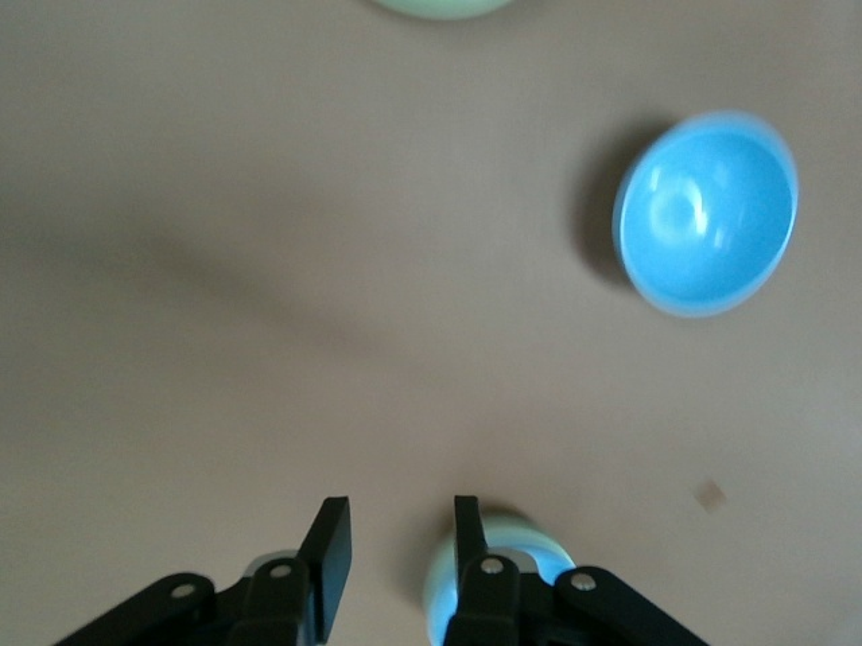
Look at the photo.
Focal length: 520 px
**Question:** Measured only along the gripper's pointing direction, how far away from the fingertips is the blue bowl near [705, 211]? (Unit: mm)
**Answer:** 255

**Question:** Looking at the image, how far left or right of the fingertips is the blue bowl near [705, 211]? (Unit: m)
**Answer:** right by 0.221

